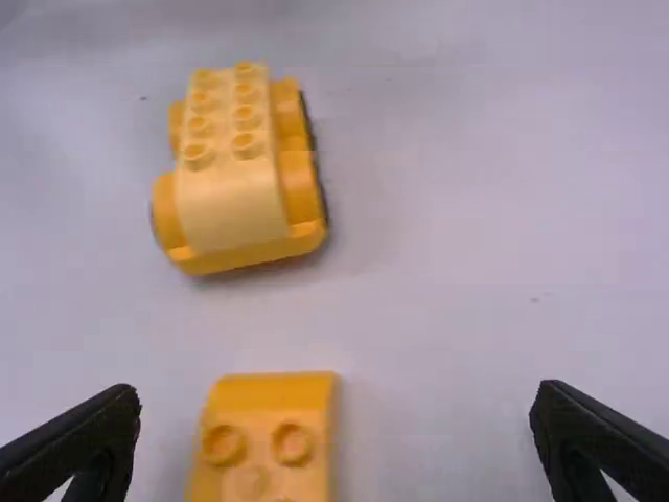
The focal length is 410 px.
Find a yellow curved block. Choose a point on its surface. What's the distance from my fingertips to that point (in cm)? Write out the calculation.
Where the fingertips would meet: pixel (338, 406), depth ≈ 9.5 cm
Yellow curved block: pixel (237, 204), depth ≈ 13.1 cm
Forward = object depth - fingertip depth = 13.1 - 9.5 = 3.6 cm
Right of the fingertips ≈ -3.2 cm
Down from the fingertips ≈ -5.1 cm
Straight-line distance = √(forward² + right² + down²) = √(3.6² + (-3.2)² + (-5.1)²) = 7.0 cm
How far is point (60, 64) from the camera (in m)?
0.294
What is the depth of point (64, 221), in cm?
18.8
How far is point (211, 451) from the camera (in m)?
0.095
